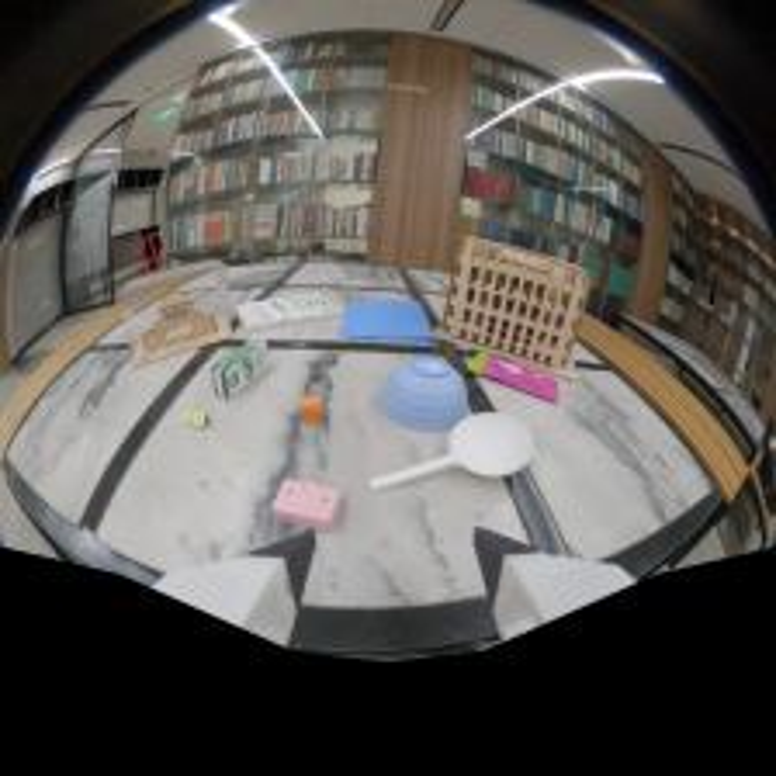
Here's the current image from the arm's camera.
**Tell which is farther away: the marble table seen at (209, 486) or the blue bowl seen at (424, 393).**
The blue bowl lies farther out.

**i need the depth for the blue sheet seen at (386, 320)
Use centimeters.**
Approximately 81.4 cm.

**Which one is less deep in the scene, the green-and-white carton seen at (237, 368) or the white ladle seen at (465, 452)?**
Going with the white ladle.

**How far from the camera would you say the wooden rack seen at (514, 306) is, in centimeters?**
I'd estimate 66.8 cm.

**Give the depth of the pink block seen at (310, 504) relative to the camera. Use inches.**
Around 11.6 in.

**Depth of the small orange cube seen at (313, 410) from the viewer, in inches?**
The small orange cube seen at (313, 410) sits about 16.9 in away.

